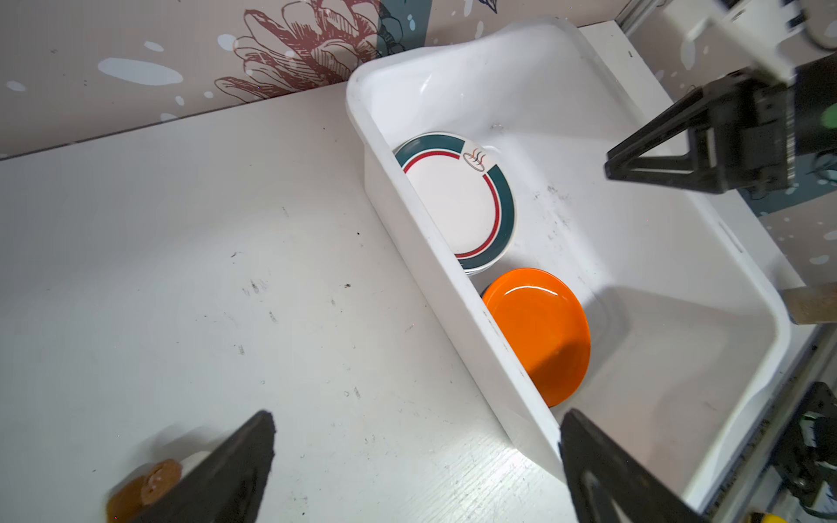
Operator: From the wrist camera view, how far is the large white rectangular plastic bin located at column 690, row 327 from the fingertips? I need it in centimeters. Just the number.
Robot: 43.6
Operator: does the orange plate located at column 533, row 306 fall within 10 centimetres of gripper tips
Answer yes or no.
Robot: No.
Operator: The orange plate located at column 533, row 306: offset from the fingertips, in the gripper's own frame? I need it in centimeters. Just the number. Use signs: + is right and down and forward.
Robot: (15.6, 13.9, 25.1)
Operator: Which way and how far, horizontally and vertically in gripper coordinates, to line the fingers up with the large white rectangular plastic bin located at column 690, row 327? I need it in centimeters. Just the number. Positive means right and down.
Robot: (34.3, 15.1)
